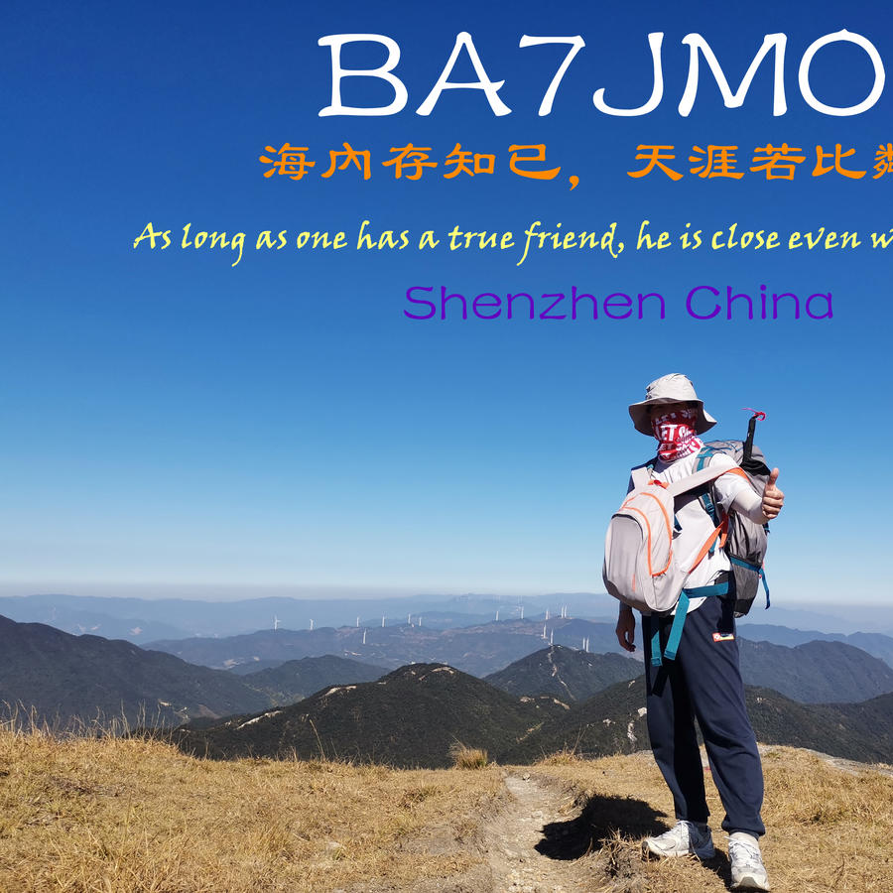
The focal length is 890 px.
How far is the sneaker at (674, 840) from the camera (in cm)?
318.3
